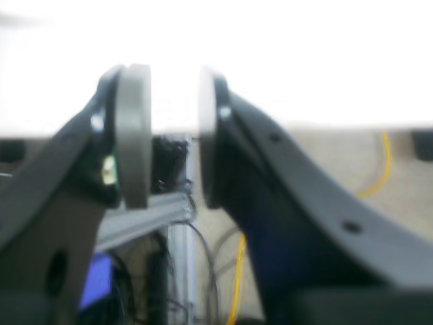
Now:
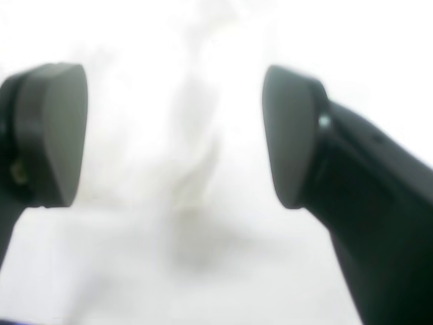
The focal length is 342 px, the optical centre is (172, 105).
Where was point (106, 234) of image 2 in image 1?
[176, 49]
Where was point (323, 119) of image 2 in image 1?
on the gripper
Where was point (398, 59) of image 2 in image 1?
out of view
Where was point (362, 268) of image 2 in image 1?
on the gripper
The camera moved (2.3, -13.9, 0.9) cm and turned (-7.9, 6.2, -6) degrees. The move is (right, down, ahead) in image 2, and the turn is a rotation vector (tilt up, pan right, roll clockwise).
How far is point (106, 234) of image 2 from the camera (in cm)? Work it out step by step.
Match in image 1: (176, 49)
Lens distortion: small
Without the rotation = (176, 49) rotated by (7.9, -6.2, 6) degrees = (147, -2)
Shift in y = -2 - 234 = -236 px
Pixels from centre = -2 - 105 = -107 px
Depth = (focal length · move down - pixels from centre · move ahead) / shift = (342 · (-13.9) - (-107) · 0.9) / (-236) = (-4753.8 - (-96.3)) / (-236) = -4657.5 / (-236) = 19.7 cm
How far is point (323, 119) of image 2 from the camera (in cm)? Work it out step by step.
Match in image 1: it moves with the camera, so can't triangulate
Estimated depth ≈ 7.5 cm
